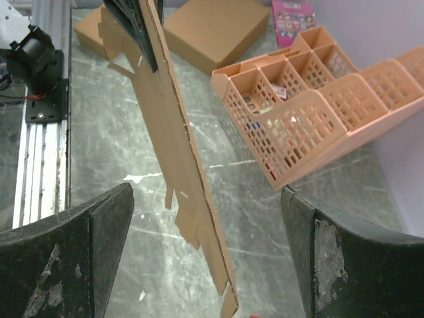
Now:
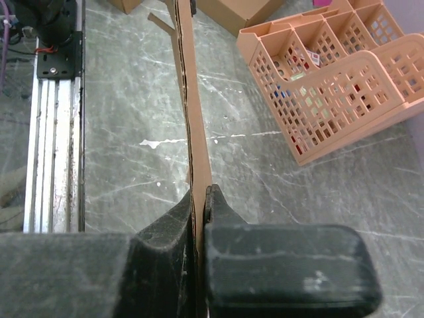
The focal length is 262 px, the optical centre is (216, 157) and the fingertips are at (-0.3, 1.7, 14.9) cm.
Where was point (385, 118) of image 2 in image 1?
[336, 145]
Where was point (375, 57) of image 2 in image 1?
[320, 94]
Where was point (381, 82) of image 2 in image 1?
[327, 115]
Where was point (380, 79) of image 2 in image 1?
[326, 112]
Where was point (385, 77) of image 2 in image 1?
[329, 111]
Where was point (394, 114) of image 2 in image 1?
[341, 142]
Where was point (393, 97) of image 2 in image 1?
[338, 127]
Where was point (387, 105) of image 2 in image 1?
[334, 134]
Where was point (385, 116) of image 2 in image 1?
[335, 144]
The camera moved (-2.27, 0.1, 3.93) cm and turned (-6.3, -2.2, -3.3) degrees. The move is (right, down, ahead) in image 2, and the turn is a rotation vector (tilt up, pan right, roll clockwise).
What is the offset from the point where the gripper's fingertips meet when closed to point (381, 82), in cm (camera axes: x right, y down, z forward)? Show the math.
Same point in image 1: (327, 115)
Lens distortion: small
With the camera's turn undone = (327, 115) rotated by (6.3, 2.2, 3.3) degrees = (345, 91)
Parallax in x = 345 - 381 = -36 px
Pixels from centre = 345 - 216 = 129 px
Depth = (focal length · move right - pixels from centre · move ahead) / parallax = (262 · (-2.27) - 129 · 3.93) / (-36) = (-594.74 - 506.97) / (-36) = -1101.71 / (-36) = 30.6 cm
Right of the camera ≈ 19.5 cm
Down from the camera ≈ -8.9 cm
Offset = (right, down, depth) - fingertips = (19.5, -8.9, 30.6) - (-0.3, 1.7, 14.9) = (19.8, -10.6, 15.7) cm
If I closed now, would that point be between the fingertips? no
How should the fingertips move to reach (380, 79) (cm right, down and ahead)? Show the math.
Same point in image 1: (326, 112)
Lens distortion: small
With the camera's turn undone = (326, 112) rotated by (6.3, 2.2, 3.3) degrees = (344, 88)
Parallax in x = 344 - 380 = -36 px
Pixels from centre = 344 - 216 = 128 px
Depth = (focal length · move right - pixels from centre · move ahead) / parallax = (262 · (-2.27) - 128 · 3.93) / (-36) = (-594.74 - 503.04) / (-36) = -1097.78 / (-36) = 30.5 cm
Right of the camera ≈ 19.3 cm
Down from the camera ≈ -9.3 cm
Offset = (right, down, depth) - fingertips = (19.3, -9.3, 30.5) - (-0.3, 1.7, 14.9) = (19.6, -11.0, 15.6) cm
If I closed now, would that point be between the fingertips? no
